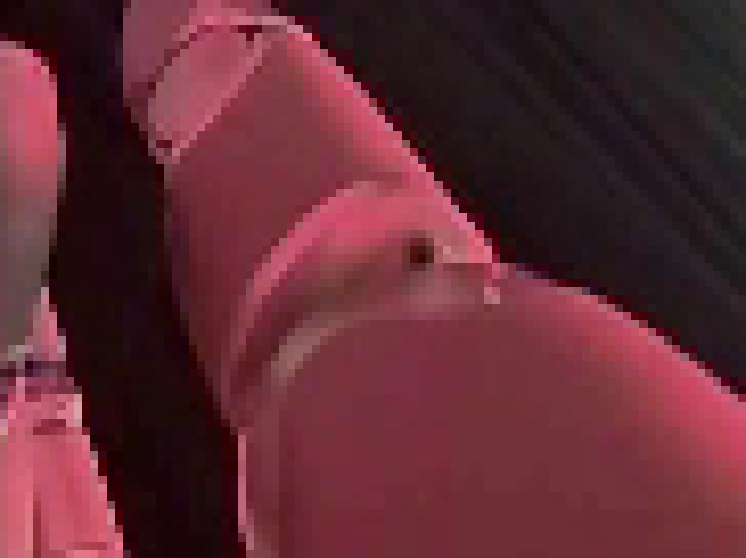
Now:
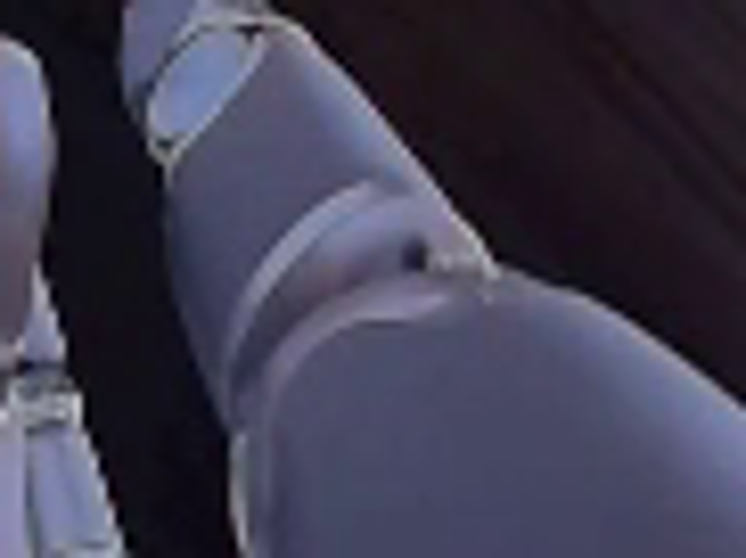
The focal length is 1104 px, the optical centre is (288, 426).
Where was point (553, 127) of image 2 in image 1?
[499, 129]
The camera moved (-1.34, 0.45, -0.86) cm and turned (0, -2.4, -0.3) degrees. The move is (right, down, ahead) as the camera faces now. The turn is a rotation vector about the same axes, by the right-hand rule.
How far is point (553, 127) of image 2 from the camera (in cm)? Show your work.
Same point in image 1: (499, 129)
Lens distortion: too large to triangulate
Depth by eye ≈ 153.5 cm
